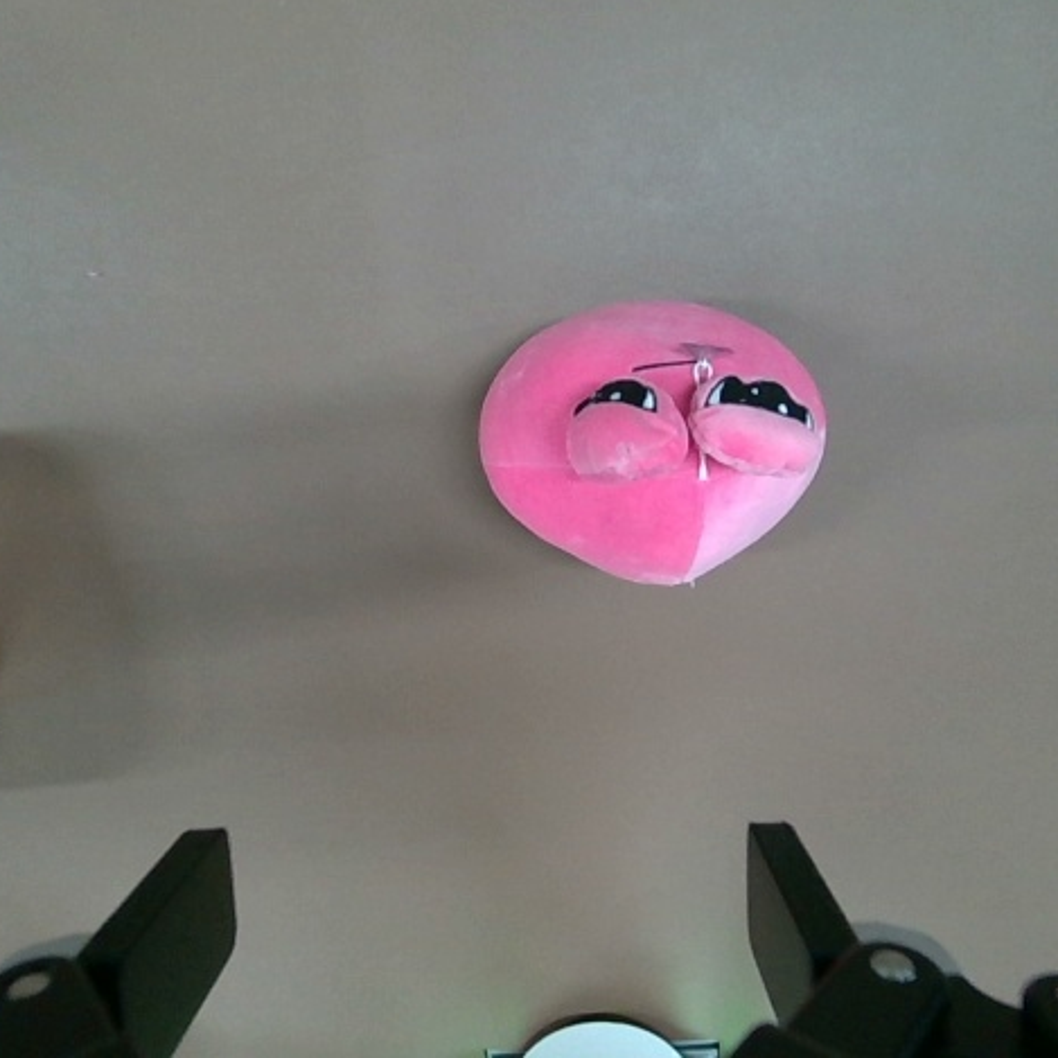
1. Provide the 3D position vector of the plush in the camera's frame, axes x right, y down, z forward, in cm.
(4.2, -3.6, 36.0)
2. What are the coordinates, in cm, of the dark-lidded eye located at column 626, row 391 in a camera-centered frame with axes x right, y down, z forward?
(3.4, -5.6, 38.2)
